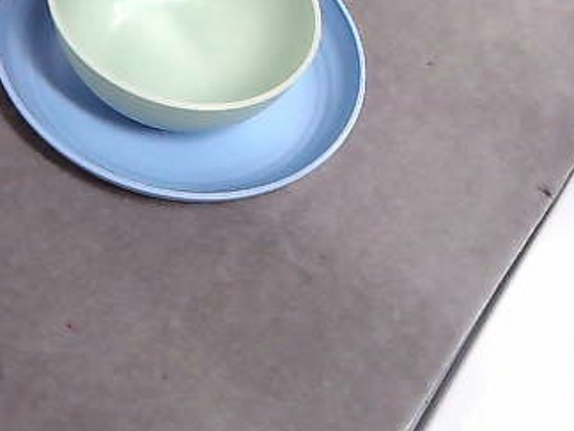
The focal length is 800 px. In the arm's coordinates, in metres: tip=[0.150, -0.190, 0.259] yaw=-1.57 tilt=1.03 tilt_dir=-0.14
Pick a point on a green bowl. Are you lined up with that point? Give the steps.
Green bowl: pixel (185, 11)
Spot straight below the gripper: below the image
Gap right in the image ≈ -0.017 m
Gap up in the image ≈ 0.298 m
Image right, in the arm's axes = (cos(yaw), sin(yaw)) = (cos(-1.57), sin(-1.57)) = (0.001, -1.000)
Image up, in the arm's axes = (-sin(yaw), cos(yaw)) = (1.000, 0.001)
Move = gap right · image right + gap up · image up = -0.017 · (0.001, -1.000) + 0.298 · (1.000, 0.001) = (0.298, 0.017) m
Goal = tip + move = (0.150, -0.190) + (0.298, 0.017) = (0.448, -0.173) m
Distance to move = √(0.298² + 0.017²) = 0.298 m
Lined up (within 0.02 m)? 0.298 ≥ 0.02, so no
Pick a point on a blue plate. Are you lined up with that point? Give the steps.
Blue plate: pixel (300, 128)
Spot straight below the gripper: below the image
Gap right in the image ≈ 0.053 m
Gap up in the image ≈ 0.230 m
Image right, in the arm's axes = (cos(yaw), sin(yaw)) = (cos(-1.57), sin(-1.57)) = (0.001, -1.000)
Image up, in the arm's axes = (-sin(yaw), cos(yaw)) = (1.000, 0.001)
Move = gap right · image right + gap up · image up = 0.053 · (0.001, -1.000) + 0.230 · (1.000, 0.001) = (0.230, -0.053) m
Goal = tip + move = (0.150, -0.190) + (0.230, -0.053) = (0.380, -0.243) m
Distance to move = √(0.230² + (-0.053)²) = 0.236 m
Lined up (within 0.02 m)? 0.236 ≥ 0.02, so no
